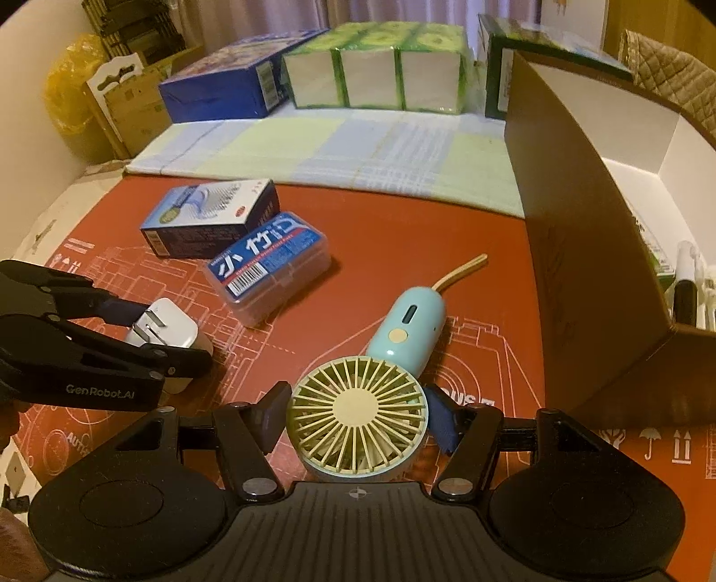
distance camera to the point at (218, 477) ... 15.5 cm
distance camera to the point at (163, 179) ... 37.9 cm
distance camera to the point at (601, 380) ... 11.0 cm
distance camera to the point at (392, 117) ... 38.3 cm
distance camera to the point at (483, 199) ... 27.5 cm
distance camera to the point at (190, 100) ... 43.0 cm
